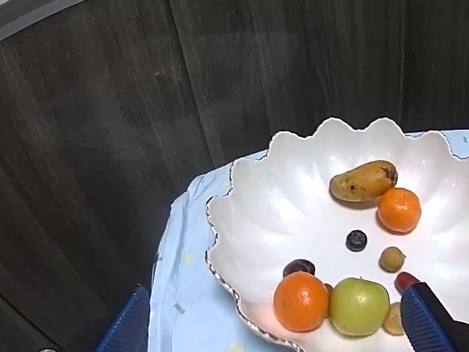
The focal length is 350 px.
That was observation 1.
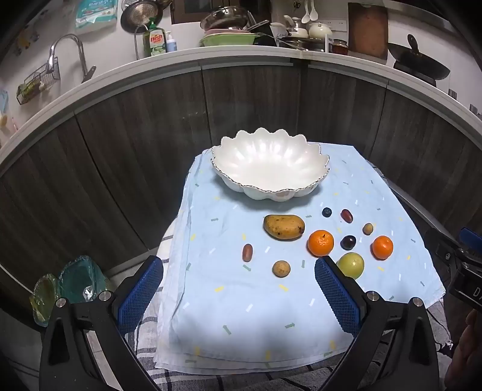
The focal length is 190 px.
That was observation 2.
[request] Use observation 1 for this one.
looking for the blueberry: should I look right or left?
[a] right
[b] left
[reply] a
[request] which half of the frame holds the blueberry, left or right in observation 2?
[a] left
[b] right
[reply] b
